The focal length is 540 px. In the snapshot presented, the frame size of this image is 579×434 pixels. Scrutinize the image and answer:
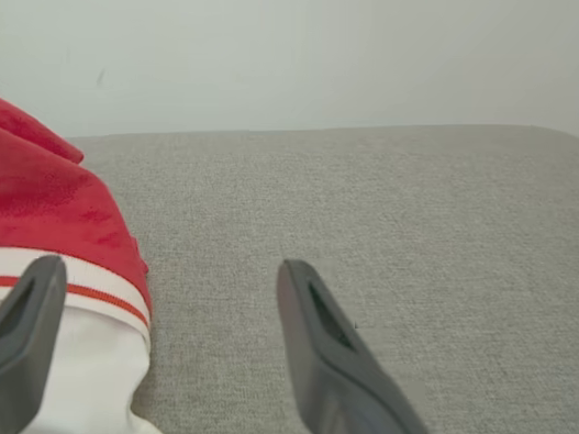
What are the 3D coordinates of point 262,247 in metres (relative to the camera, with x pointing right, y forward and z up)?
(-0.015, 0.294, -0.016)

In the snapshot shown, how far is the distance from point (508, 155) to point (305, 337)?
39.2cm

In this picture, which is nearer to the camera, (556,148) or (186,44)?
(556,148)

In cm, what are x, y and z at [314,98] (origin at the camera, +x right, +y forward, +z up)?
(2.9, 67.0, 14.4)

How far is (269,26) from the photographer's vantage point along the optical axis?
0.615 m

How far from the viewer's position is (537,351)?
25.7cm

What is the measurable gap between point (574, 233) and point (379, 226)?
0.368 feet

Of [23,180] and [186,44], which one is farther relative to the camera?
[186,44]

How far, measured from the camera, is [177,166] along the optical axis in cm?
37.4

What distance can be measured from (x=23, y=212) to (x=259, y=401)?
114 millimetres

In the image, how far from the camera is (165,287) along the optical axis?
258 mm

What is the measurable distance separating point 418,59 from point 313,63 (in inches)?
4.77

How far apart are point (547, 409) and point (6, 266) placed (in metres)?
0.210

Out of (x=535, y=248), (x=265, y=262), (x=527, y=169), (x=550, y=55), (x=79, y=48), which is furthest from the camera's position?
(x=550, y=55)

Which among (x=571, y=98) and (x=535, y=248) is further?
(x=571, y=98)

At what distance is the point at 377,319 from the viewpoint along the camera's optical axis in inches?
10.22

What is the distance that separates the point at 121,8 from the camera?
0.574 m

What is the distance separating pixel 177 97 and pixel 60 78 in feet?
0.464

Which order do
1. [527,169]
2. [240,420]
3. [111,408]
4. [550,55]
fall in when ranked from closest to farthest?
1. [111,408]
2. [240,420]
3. [527,169]
4. [550,55]

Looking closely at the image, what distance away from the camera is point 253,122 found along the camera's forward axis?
26.50 inches

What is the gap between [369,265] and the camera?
292mm

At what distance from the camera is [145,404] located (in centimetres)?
20.3

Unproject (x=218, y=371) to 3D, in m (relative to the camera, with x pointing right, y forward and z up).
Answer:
(-0.029, 0.221, -0.063)
